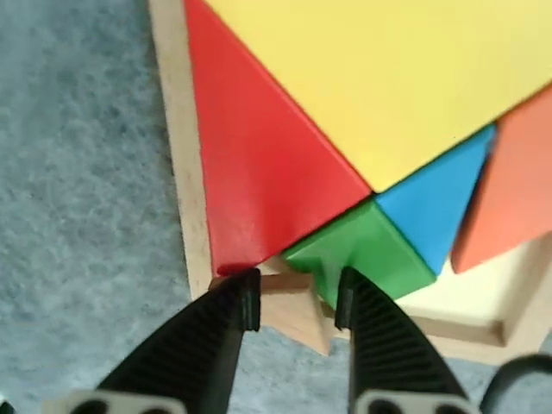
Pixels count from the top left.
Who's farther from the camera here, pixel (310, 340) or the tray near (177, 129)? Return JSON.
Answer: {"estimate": "pixel (310, 340)"}
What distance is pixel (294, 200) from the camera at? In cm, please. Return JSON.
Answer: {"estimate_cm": 11.5}
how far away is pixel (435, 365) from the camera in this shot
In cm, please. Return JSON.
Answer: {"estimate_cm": 8.4}
